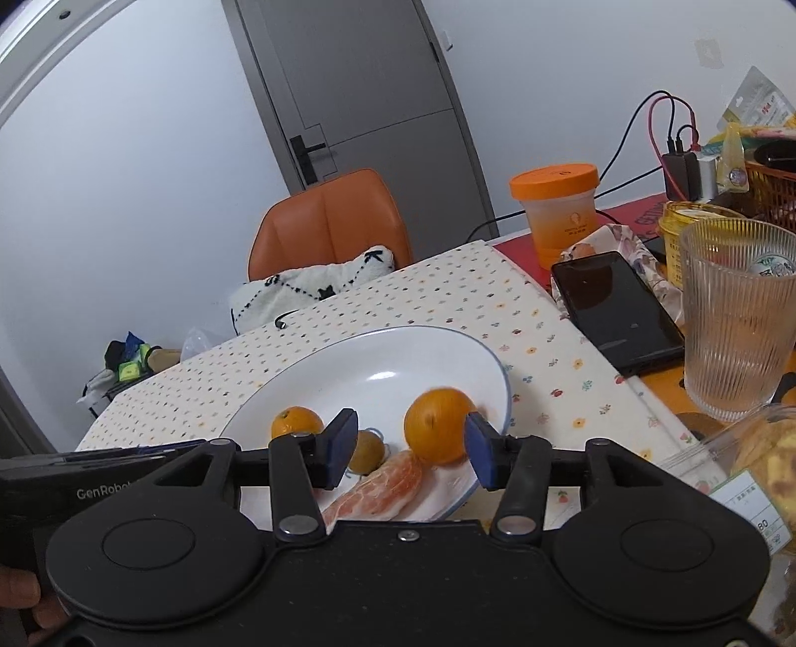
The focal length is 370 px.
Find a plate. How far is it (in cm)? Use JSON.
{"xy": [374, 374], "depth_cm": 29.4}
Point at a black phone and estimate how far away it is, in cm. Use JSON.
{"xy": [609, 302], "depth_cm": 27.0}
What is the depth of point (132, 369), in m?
1.521
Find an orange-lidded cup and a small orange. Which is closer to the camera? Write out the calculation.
Orange-lidded cup: at (556, 196), depth ≈ 33.6 cm
Small orange: at (435, 416), depth ≈ 19.4 cm
Comparison: 19.4 < 33.6
Answer: small orange
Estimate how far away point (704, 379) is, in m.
0.166
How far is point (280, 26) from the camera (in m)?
1.204
